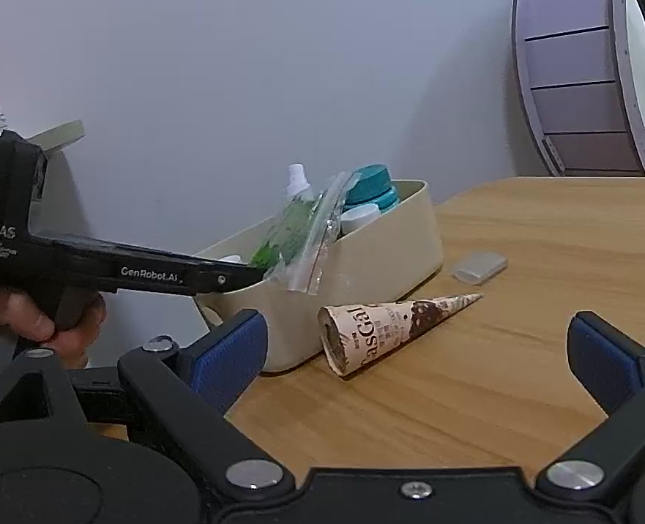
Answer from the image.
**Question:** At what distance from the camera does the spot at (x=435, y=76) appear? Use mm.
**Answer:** The depth is 1185 millimeters.

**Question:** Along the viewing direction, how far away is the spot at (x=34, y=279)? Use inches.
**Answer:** Roughly 11.4 inches.

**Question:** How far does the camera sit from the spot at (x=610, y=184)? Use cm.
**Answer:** The depth is 47.8 centimeters.

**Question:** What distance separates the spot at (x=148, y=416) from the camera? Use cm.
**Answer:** Approximately 8.6 centimeters.

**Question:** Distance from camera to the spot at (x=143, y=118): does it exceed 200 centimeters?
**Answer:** No

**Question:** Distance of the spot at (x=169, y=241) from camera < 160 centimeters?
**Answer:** Yes

